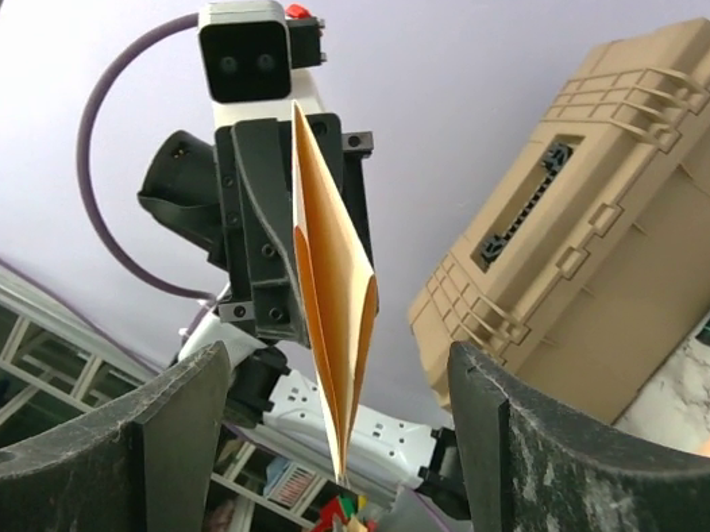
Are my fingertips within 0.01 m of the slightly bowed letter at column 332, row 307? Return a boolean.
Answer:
False
